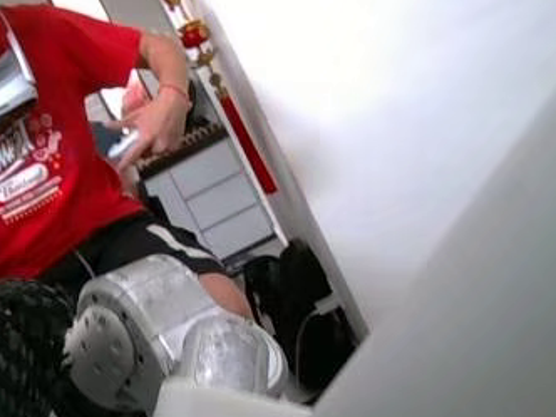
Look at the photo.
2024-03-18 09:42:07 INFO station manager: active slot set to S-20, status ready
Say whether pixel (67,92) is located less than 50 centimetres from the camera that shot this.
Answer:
No.
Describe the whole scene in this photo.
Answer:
The view is tilted, with a person in a red top and dark shorts on the left and a large white wall on the right. A silver-grey mechanical part with rounded joints is at the bottom, next to something black and textured. Behind them are pale drawers or panels, a hanging red decoration and some dark items on the floor.
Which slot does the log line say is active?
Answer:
S-20
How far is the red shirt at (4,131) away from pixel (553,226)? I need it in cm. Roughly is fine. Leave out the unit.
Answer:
120
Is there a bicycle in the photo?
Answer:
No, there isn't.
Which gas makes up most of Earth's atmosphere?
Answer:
Nitrogen makes up most of Earth's atmosphere.
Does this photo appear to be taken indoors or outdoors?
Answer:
It appears to be taken indoors, beside a plain white wall.
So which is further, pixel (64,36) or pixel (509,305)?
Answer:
pixel (64,36)
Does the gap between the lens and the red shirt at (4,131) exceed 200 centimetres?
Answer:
No.
